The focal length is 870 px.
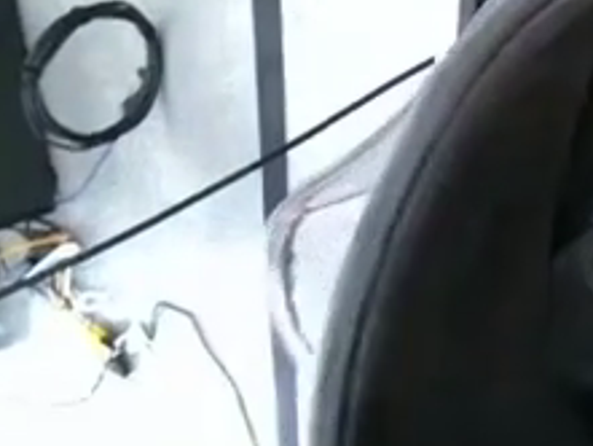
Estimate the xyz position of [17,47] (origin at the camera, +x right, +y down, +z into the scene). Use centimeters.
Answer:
(-60.0, -38.3, 220.8)

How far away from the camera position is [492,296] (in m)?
0.116

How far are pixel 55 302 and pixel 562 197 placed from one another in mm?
2627

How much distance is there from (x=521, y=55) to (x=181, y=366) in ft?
7.384

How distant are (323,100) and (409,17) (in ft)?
0.856

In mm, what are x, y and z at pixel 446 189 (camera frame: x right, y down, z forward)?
(18, -4, 106)

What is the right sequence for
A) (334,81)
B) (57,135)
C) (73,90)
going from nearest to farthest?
1. (334,81)
2. (57,135)
3. (73,90)

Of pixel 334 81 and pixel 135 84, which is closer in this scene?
pixel 334 81

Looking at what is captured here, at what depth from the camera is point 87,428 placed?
2.818 metres

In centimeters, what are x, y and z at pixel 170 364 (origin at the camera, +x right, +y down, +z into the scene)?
(-31.0, 36.5, 233.2)

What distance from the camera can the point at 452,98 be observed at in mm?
105

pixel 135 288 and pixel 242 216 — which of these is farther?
pixel 135 288

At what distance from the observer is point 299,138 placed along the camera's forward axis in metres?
1.667

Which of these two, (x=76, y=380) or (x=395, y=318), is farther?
(x=76, y=380)

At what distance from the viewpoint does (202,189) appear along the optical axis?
1.963 m

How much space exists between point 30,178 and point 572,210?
2.241 m

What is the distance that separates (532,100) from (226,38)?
1663 mm

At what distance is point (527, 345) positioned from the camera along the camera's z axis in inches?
4.79

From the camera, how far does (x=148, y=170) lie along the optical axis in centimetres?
207.7

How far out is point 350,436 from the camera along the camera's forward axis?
100 mm

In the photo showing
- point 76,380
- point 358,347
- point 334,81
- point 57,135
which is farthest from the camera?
point 76,380

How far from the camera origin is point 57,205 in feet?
7.843
